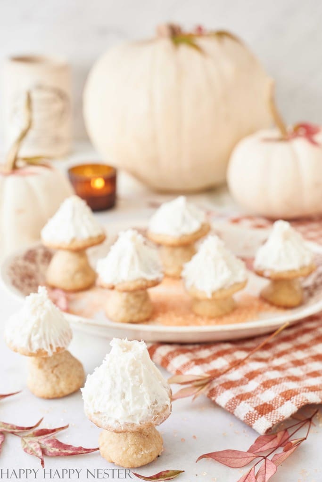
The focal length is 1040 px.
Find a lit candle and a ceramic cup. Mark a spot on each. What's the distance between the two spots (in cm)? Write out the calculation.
Lit candle: at (94, 184), depth ≈ 118.0 cm
Ceramic cup: at (43, 103), depth ≈ 132.9 cm
Offset in the image plane ≈ 13.4 cm
Depth offset = 132.9 - 118.0 = 14.9 cm
Total distance = √(offset in the image plane² + depth offset²) = √(13.4² + 14.9²) = 20.0 cm
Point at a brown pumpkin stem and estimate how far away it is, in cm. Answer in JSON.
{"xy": [20, 136], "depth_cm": 103.2}
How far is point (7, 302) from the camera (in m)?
0.988
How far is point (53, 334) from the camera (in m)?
0.818
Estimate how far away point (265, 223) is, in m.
1.165
